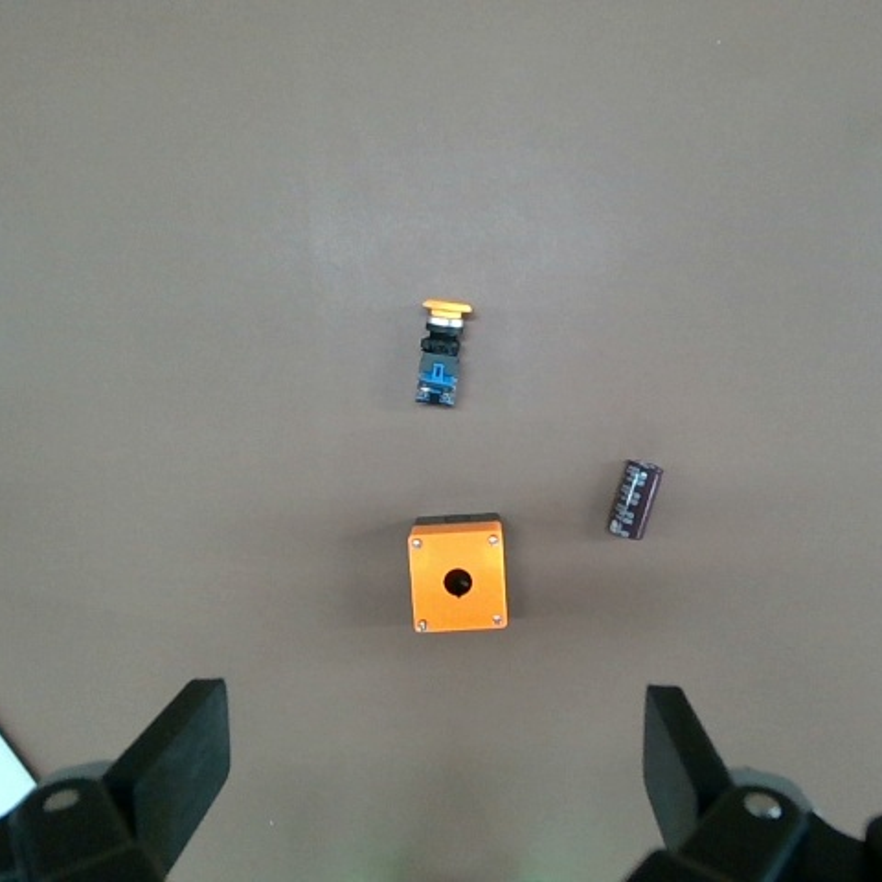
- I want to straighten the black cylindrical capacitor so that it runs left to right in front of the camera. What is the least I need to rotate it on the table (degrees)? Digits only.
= 73
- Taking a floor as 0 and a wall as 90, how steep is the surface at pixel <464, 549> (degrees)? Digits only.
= 2
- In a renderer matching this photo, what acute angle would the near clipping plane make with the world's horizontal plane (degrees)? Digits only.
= 9
